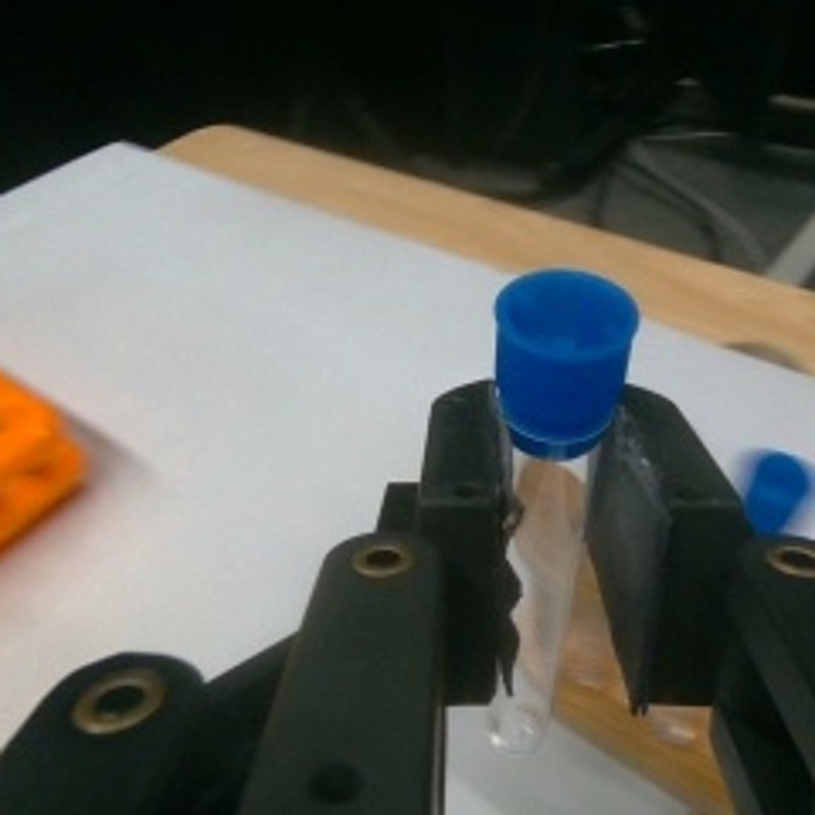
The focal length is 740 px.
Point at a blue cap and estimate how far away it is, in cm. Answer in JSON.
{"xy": [568, 317], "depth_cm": 7.6}
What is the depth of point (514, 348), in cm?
7.5
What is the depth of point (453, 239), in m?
0.51
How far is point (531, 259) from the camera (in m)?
0.49
